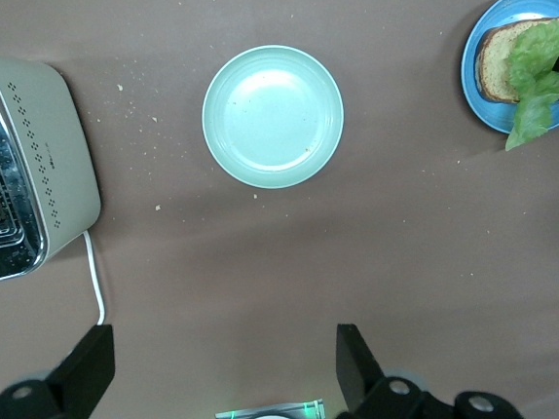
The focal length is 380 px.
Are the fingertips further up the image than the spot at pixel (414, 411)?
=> yes
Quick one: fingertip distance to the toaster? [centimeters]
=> 33.2 cm
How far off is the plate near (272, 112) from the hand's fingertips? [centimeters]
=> 42.1 cm
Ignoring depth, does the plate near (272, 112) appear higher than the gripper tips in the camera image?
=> yes
